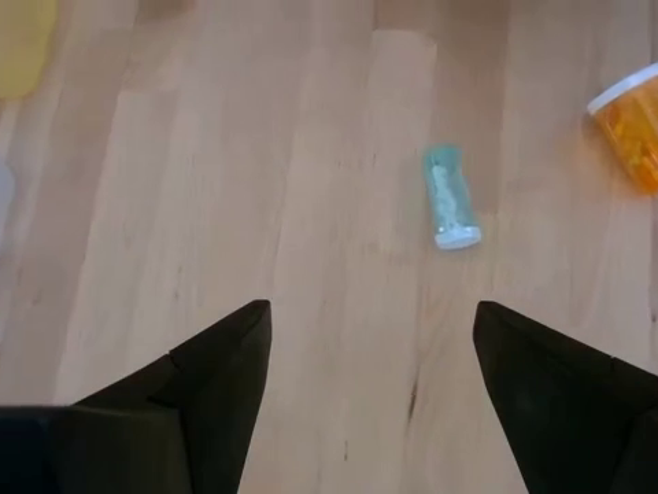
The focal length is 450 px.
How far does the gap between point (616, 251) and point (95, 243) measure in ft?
1.146

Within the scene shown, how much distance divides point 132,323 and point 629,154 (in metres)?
0.337

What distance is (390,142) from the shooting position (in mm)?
306

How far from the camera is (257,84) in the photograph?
1.072 feet

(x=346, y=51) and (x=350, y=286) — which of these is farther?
(x=346, y=51)

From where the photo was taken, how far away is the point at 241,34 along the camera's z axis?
336 millimetres

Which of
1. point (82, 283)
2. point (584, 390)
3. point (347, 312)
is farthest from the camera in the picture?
point (82, 283)

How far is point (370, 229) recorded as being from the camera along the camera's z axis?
0.296 metres

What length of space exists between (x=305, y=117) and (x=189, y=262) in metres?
0.130

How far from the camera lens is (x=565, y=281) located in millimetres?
275

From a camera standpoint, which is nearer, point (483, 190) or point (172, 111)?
point (483, 190)

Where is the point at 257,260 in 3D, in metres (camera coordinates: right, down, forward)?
(-0.049, 0.009, 0.300)

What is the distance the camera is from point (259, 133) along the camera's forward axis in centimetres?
31.9

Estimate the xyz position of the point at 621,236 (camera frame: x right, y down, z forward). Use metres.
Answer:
(0.184, -0.006, 0.276)

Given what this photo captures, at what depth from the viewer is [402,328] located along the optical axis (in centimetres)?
28.1

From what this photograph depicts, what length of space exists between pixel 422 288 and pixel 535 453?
0.206m

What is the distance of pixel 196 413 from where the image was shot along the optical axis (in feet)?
0.217
